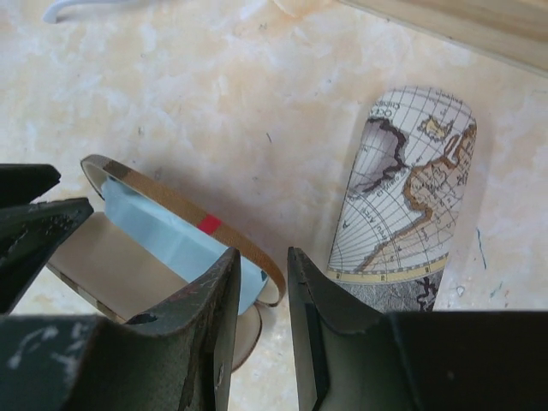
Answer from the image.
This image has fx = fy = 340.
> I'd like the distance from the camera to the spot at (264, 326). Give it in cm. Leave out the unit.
23.0
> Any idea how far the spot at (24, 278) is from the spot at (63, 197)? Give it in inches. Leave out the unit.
5.0
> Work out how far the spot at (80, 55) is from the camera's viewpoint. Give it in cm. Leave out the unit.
28.3
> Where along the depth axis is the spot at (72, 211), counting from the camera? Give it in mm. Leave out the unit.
179
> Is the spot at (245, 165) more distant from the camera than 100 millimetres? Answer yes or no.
yes
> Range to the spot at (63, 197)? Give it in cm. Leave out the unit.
27.9
